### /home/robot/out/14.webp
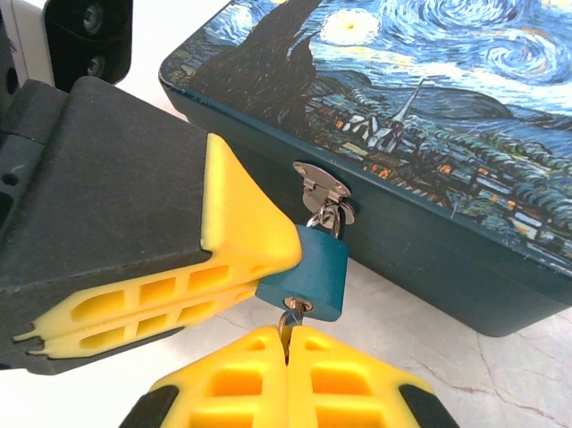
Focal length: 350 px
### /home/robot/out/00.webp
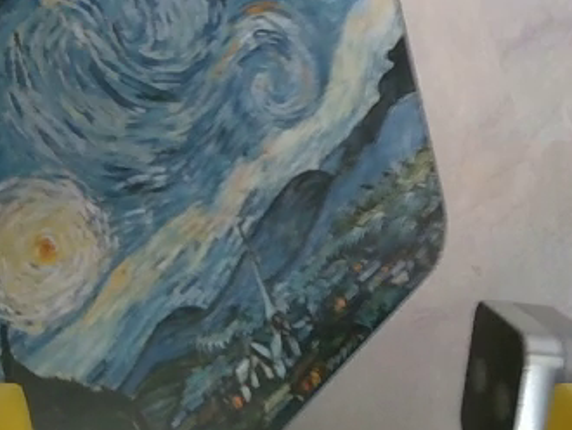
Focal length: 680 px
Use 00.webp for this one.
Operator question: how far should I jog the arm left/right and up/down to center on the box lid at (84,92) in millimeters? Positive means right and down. [-32, -35]
